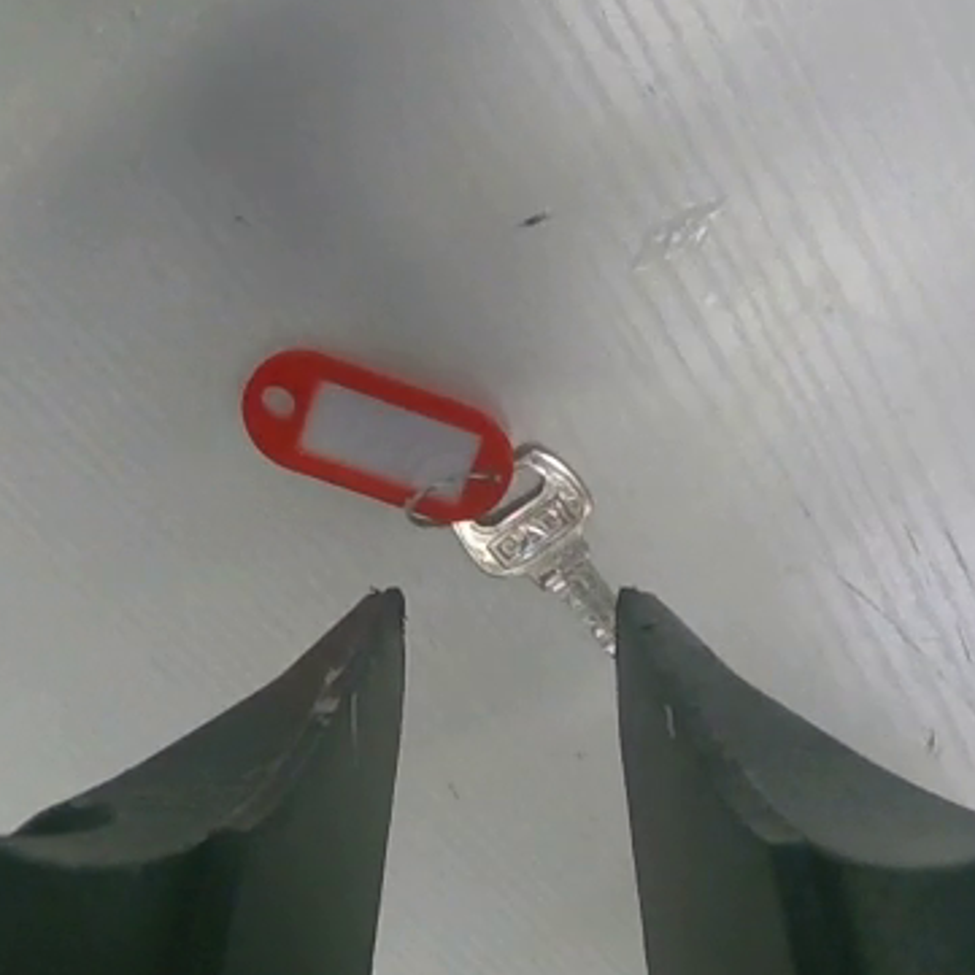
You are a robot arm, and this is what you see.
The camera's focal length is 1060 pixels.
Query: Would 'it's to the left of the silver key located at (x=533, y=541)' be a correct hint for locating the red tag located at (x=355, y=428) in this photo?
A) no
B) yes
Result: B)
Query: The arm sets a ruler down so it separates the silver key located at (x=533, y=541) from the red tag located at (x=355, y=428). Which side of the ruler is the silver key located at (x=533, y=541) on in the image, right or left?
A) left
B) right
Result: B)
